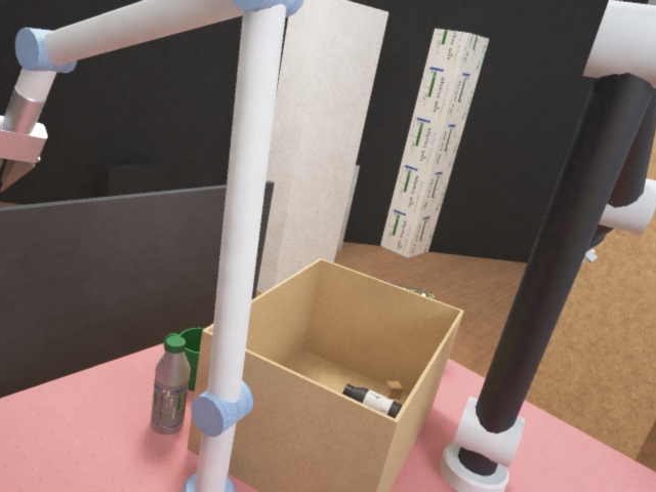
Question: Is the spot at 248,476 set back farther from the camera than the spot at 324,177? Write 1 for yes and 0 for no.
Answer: 0

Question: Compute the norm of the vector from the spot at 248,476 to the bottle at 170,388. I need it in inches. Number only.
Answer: 7.0

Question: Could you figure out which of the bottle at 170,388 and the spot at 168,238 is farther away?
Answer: spot at 168,238

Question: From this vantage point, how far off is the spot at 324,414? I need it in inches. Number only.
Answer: 28.1

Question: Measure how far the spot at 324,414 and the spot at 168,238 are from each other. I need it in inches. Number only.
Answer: 30.8

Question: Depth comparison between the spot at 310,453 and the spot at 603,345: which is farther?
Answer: spot at 603,345

